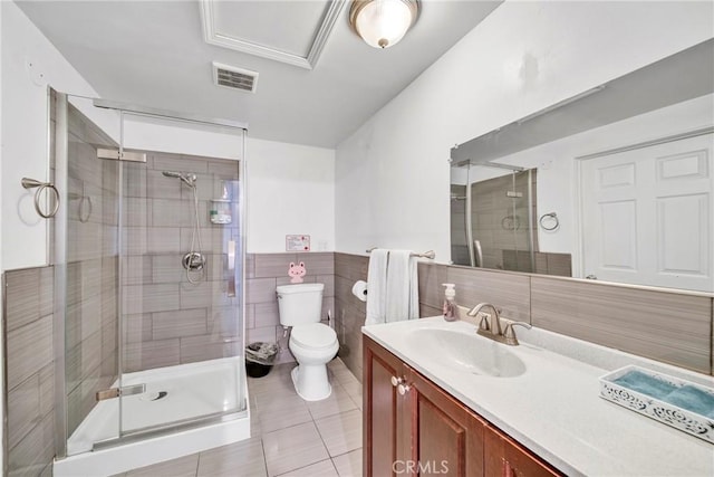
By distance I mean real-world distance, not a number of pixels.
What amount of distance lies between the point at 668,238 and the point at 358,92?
5.64 ft

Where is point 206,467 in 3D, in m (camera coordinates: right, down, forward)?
(-0.83, 1.26, 1.49)

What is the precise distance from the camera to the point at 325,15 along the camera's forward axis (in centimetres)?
122

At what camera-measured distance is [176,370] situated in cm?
224

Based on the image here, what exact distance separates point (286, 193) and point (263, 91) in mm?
1080

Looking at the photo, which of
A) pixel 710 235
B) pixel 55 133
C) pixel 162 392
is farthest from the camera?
pixel 162 392

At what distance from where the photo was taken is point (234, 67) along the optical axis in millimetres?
1581

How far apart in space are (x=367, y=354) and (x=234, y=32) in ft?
5.44

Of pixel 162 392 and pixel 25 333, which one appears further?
pixel 162 392

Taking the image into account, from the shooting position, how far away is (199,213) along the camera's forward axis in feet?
7.43

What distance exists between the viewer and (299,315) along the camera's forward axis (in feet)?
8.16

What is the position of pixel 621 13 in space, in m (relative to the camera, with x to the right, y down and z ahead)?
(0.79, -0.67, 0.81)

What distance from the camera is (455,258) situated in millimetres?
1368

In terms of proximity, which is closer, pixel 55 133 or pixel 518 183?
pixel 518 183

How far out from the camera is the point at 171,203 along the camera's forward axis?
7.25 feet

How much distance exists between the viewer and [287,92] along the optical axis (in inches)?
72.9

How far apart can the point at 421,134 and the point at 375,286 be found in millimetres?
984

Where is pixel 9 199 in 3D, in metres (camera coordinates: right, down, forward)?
(-1.45, -0.16, 1.12)

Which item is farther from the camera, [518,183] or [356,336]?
[356,336]

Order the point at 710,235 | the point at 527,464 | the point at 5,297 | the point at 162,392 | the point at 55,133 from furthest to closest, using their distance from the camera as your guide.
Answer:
the point at 162,392 > the point at 55,133 > the point at 5,297 > the point at 710,235 > the point at 527,464

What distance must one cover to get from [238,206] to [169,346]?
4.39 ft

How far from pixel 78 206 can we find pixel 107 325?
0.89 meters

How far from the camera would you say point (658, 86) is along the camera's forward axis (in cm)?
74
